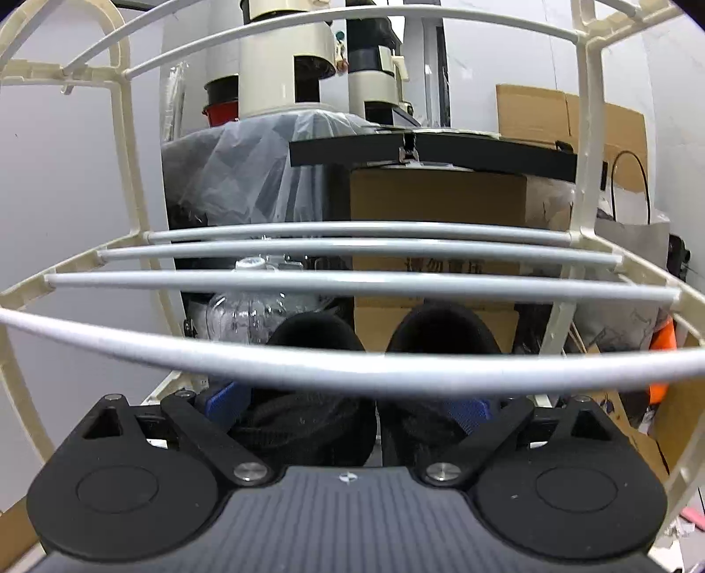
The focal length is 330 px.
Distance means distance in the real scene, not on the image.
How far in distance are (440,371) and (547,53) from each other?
39.11 inches

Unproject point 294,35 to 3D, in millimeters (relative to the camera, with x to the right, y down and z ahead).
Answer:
(-118, -540, 505)

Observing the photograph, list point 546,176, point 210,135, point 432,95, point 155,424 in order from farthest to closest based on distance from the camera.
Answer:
point 432,95 > point 210,135 > point 546,176 > point 155,424

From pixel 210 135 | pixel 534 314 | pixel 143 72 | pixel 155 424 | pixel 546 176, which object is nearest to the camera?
pixel 155 424

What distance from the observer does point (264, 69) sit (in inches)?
21.08

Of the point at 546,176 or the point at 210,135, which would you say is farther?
the point at 210,135

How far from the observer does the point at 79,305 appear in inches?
13.40

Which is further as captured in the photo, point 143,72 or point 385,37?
point 385,37

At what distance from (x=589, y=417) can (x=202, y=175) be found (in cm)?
68.1

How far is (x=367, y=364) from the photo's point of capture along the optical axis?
6.9 cm

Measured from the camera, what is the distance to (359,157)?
16.03 inches

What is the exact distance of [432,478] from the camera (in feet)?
0.182

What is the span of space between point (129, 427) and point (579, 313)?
63.2 centimetres

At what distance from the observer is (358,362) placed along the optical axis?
7.0 centimetres

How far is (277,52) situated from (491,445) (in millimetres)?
724

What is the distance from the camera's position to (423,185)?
456mm

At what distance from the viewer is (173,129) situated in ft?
2.246

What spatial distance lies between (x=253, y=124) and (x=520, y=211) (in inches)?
19.16

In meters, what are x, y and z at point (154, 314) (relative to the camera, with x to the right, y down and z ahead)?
(-0.325, 0.028, 0.471)

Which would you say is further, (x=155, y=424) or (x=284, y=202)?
(x=284, y=202)

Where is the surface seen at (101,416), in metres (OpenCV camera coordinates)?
(-0.072, 0.034, 0.069)

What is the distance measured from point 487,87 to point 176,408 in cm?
95.5

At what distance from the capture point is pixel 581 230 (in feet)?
0.704
